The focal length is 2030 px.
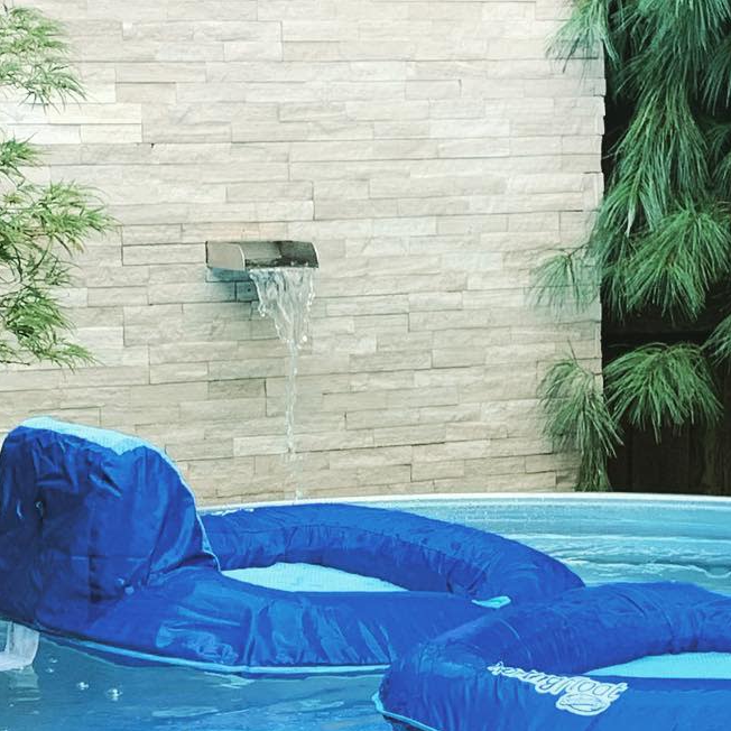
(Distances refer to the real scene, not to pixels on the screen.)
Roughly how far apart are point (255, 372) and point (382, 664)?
2352 mm

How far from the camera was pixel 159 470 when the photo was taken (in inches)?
194

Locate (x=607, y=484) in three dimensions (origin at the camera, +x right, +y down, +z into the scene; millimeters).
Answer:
(864, 426, 7238)

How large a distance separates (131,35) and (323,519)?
1860 millimetres

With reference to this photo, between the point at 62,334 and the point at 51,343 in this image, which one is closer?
the point at 51,343

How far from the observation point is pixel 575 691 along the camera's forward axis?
3.78 m

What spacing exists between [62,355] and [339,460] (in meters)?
3.50

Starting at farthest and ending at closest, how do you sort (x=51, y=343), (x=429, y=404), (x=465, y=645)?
(x=429, y=404), (x=465, y=645), (x=51, y=343)

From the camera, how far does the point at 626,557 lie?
5935 millimetres

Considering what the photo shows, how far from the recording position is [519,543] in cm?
548

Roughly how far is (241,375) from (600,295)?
137 cm

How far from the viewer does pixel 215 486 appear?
678 centimetres

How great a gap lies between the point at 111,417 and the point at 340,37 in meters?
1.47

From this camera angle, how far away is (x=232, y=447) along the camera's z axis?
6782mm

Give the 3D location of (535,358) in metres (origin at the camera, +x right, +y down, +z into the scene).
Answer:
(0.60, -0.02, 7.19)

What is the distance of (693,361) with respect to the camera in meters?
6.99

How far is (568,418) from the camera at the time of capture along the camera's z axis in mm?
7117

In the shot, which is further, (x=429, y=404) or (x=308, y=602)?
(x=429, y=404)

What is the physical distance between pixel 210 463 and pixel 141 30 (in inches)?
55.4

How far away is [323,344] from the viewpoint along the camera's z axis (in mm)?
6883

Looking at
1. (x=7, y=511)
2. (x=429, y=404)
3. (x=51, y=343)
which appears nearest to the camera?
(x=51, y=343)

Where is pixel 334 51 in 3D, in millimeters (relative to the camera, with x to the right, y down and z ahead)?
(-101, -1034, 6830)
